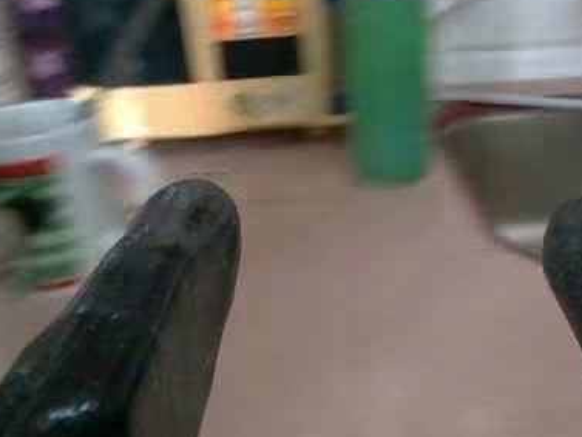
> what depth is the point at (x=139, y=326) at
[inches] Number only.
2.7
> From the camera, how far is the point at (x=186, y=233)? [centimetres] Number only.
8.7
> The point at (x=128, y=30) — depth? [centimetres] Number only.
46.4
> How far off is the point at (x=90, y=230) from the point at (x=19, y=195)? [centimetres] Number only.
3.8
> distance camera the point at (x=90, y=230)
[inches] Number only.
13.0
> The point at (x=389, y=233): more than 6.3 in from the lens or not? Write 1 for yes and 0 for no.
1
